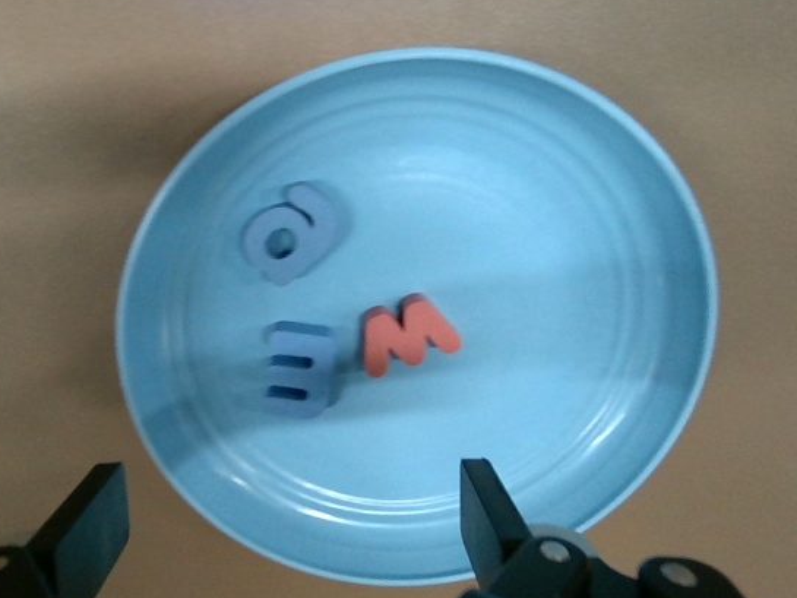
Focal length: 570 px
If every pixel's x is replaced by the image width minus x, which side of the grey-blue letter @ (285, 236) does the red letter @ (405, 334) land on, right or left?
left
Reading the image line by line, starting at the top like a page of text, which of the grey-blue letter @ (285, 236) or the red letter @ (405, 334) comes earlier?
the grey-blue letter
